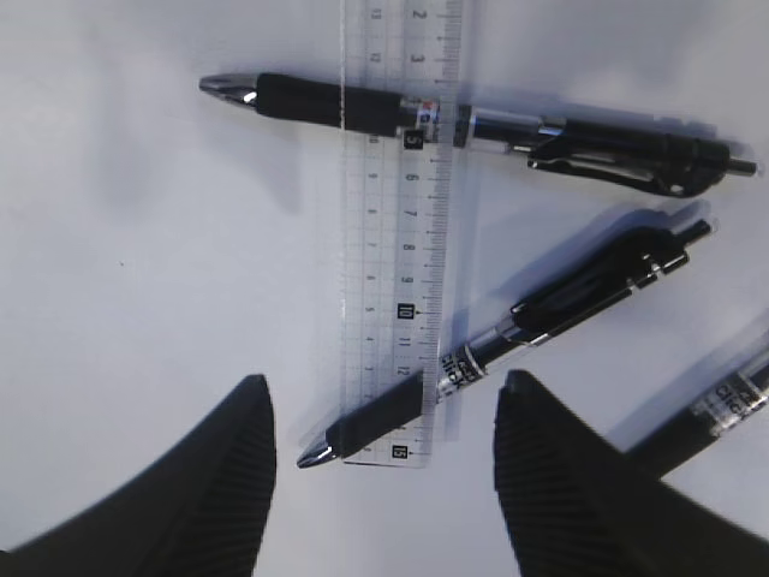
Across and up/down, how far is the ruler @ (x=399, y=42) from where the TCP is pointing? Use inches. Leave out the unit. Use signs: + is left and up.
Answer:
-0.3, 2.4
Teleop question: on the wrist feed, do I drive up or down to aim at the black pen @ (x=735, y=397)?
Answer:
down
Estimate depth: the black pen @ (x=735, y=397). Use inches. Leave out the unit.
Answer:
6.9
Sideways move to line up with the black pen @ (x=735, y=397), please. Use inches. Leave out the unit. Positive means left.
Answer:
-4.2
How deep is the ruler @ (x=399, y=42) relative to the fingertips, in the gripper's pointing direction? Use inches. Leave out the unit.
Answer:
2.7
